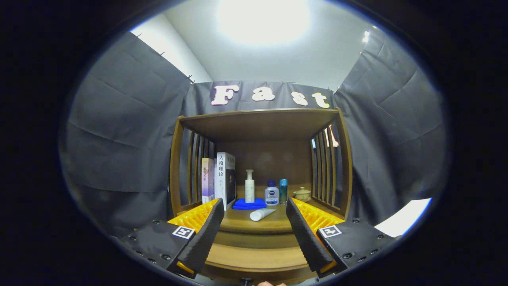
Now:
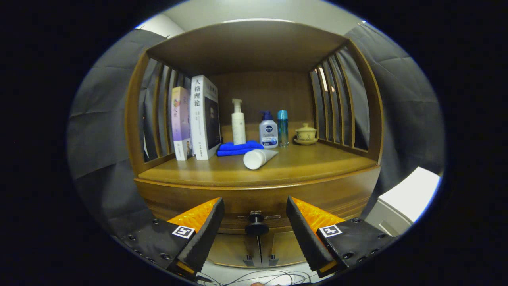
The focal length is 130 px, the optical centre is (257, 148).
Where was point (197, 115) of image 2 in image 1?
[220, 182]
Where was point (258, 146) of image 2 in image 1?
[263, 205]
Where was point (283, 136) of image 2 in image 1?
[283, 196]
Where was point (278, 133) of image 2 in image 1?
[279, 195]
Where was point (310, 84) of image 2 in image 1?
[310, 150]
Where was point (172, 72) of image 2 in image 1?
[200, 139]
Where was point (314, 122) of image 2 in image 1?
[311, 183]
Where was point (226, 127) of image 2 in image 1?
[240, 187]
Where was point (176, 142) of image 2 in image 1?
[204, 196]
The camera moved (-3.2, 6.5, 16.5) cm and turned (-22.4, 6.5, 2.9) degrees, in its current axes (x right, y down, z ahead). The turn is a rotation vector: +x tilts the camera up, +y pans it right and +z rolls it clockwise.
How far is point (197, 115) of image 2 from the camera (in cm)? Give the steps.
Same point in image 1: (220, 182)
Lens distortion: too large to triangulate
Depth ≈ 29.9 cm
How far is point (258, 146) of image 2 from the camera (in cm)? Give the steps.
Same point in image 1: (263, 205)
Lens distortion: too large to triangulate
Depth ≈ 37.7 cm
